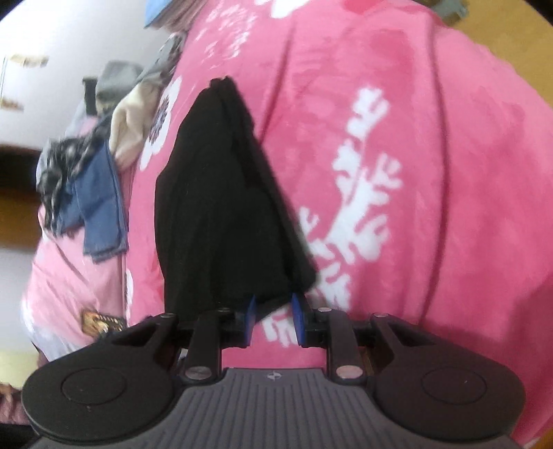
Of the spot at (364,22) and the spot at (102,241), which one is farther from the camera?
The spot at (102,241)
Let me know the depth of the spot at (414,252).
~11.4 cm
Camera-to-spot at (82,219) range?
~59.0 cm
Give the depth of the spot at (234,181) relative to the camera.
~20.6 cm
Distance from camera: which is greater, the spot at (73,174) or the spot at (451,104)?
The spot at (73,174)
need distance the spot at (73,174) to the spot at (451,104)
~82.6 cm
